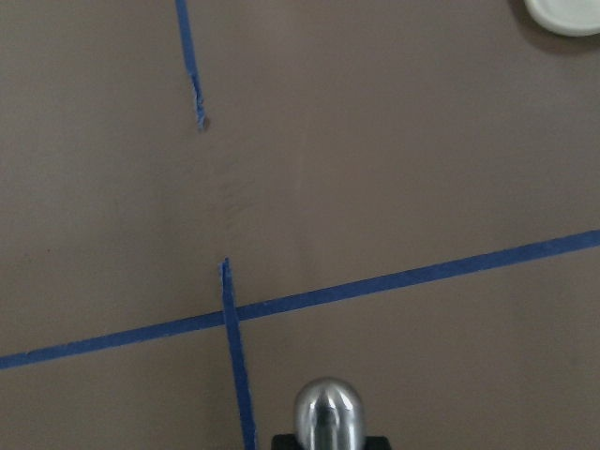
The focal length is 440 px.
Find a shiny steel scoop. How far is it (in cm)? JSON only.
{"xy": [330, 421], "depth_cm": 14.1}
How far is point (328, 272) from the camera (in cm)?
27.3
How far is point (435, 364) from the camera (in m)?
0.250
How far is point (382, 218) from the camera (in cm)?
27.3
